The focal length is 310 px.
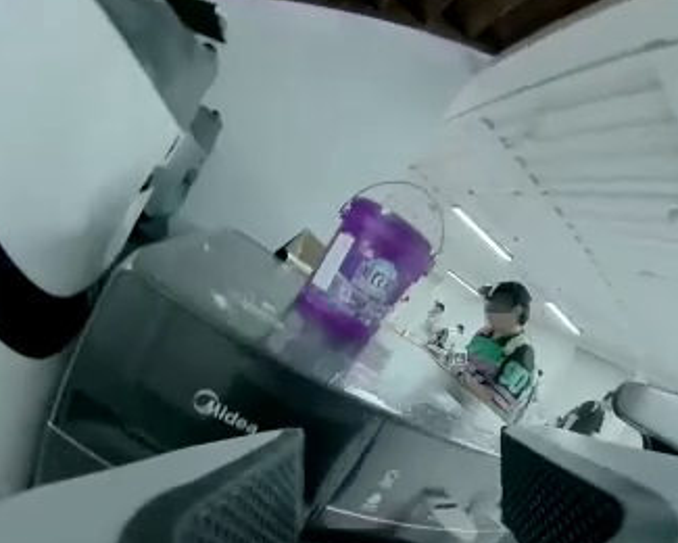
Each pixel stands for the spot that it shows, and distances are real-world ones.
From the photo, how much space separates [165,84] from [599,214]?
3143 millimetres

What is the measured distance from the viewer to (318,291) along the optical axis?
0.447m

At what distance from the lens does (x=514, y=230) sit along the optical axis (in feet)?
11.909

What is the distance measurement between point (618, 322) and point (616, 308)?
0.532 m

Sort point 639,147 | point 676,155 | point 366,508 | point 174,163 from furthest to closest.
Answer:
1. point 639,147
2. point 676,155
3. point 174,163
4. point 366,508

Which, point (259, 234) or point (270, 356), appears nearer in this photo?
point (270, 356)

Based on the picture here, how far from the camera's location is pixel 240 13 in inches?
50.63

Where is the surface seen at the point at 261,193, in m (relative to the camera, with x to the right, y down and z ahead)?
(-0.392, -0.391, 1.575)

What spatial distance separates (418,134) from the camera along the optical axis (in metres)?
1.700

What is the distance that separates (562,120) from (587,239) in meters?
1.544

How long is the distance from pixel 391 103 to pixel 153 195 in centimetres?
127.3

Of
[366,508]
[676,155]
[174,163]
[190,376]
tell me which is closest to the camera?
[190,376]

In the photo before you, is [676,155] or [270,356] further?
[676,155]

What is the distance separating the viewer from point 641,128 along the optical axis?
1.284 metres

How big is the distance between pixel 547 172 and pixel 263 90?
7.726ft

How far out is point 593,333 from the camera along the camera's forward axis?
441.2 centimetres

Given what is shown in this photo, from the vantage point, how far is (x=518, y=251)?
13.293 feet

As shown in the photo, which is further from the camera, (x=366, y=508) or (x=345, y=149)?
(x=345, y=149)

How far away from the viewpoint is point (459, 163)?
10.709 feet

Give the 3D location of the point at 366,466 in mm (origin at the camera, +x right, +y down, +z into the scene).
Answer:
(16, 147, 213)

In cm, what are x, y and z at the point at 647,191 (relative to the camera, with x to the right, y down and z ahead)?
(220.9, -61.8, 159.4)

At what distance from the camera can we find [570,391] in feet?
15.119

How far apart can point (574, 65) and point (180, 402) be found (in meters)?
1.912
